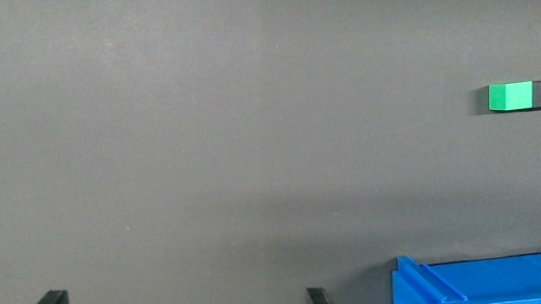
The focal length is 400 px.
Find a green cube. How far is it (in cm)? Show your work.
Position in the image: (512, 97)
Opposite edges: (510, 83), (512, 110)
Size in pixels = √((512 − 510)² + (110 − 83)²) = 27 px
True size ≈ 3.7 cm
Depth = focal length × true size ÷ size in pixels = 400 × 3.7 ÷ 27 = 54.8 cm
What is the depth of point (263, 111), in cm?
57.2
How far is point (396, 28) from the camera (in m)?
0.551
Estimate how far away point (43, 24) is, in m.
0.556
